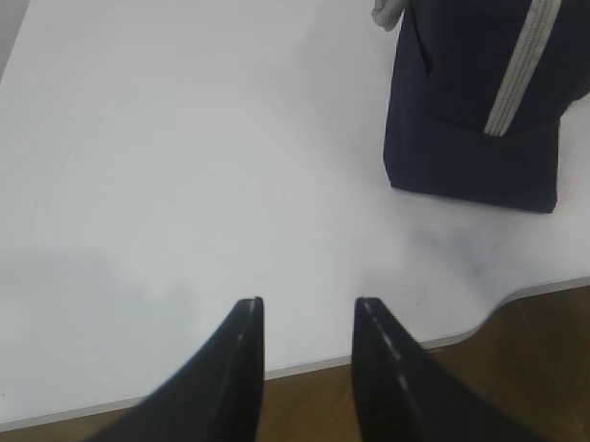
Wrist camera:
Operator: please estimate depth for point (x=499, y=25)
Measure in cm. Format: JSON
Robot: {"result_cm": 27.3}
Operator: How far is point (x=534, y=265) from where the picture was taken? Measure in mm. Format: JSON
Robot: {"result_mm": 374}
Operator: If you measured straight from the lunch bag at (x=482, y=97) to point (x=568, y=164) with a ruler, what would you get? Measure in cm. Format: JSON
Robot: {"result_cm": 17.7}
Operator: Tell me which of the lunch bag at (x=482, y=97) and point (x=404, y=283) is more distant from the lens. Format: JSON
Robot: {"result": "point (x=404, y=283)"}
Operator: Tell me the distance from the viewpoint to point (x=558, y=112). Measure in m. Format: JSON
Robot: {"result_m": 0.321}
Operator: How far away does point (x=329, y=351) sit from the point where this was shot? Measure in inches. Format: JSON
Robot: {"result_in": 13.7}
